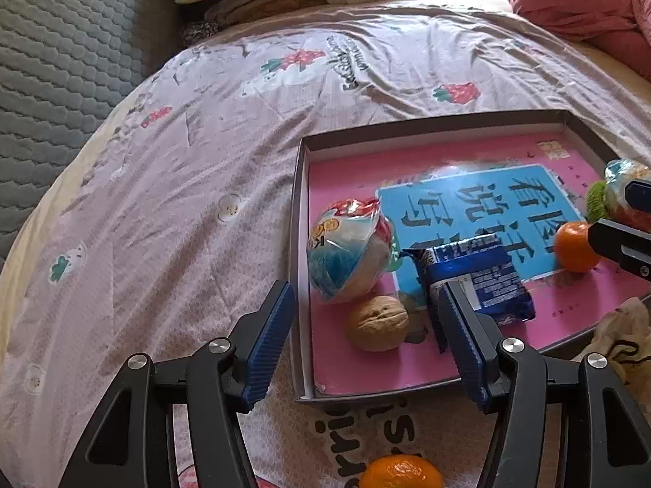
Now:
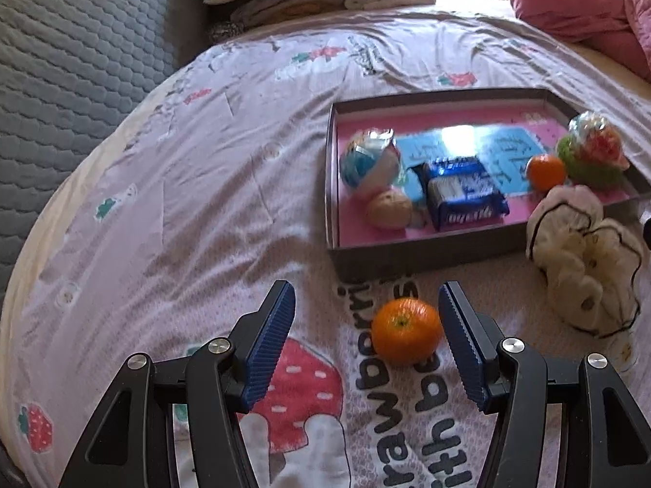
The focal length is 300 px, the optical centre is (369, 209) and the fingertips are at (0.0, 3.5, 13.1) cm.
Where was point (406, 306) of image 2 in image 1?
[400, 472]
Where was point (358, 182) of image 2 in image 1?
[333, 293]
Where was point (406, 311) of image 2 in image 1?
[399, 482]
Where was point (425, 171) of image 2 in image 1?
[426, 262]
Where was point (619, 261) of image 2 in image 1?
out of view
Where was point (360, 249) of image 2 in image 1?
[341, 400]
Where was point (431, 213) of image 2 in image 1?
[432, 321]
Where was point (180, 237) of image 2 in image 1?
[128, 331]
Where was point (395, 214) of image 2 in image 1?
[386, 338]
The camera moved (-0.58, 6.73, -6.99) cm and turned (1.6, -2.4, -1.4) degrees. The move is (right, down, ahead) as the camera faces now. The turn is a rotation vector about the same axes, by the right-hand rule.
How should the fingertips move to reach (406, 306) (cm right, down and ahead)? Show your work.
Match in image 1: (400, 472)
Lens distortion: too large to triangulate
Depth ≈ 16.0 cm
Right of the camera ≈ 2.0 cm
Down from the camera ≈ 5.4 cm
From the fingertips = (right, down, depth) - fingertips = (2.0, 5.4, 16.0) - (0.0, 3.5, 13.1) = (2.0, 1.9, 2.9) cm
Between the fingers? no
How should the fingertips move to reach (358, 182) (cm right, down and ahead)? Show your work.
Match in image 1: (333, 293)
Lens distortion: small
Without the rotation = (333, 293) rotated by (-1.6, 2.4, 1.4) degrees = (343, 301)
Disparity in y = 301 - 182 = 119 px
Pixels from centre = 301 - 209 = 92 px
Depth = (focal length * move down - pixels from centre * move ahead) / disparity = (300 * 6.73 - 92 * (-6.99)) / 119 = (2019 - (-643.08)) / 119 = 2662.08 / 119 = 22.4 cm
Right of the camera = (x - centre x) * depth / focal length = (358 - 369) * 22.4 / 300 = -0.8 cm
Down from the camera = (y - centre y) * depth / focal length = (182 - 209) * 22.4 / 300 = -2.0 cm
From the fingertips = (right, down, depth) - fingertips = (-0.8, -2.0, 22.4) - (0.0, 3.5, 13.1) = (-0.8, -5.5, 9.3) cm
Between the fingers? no
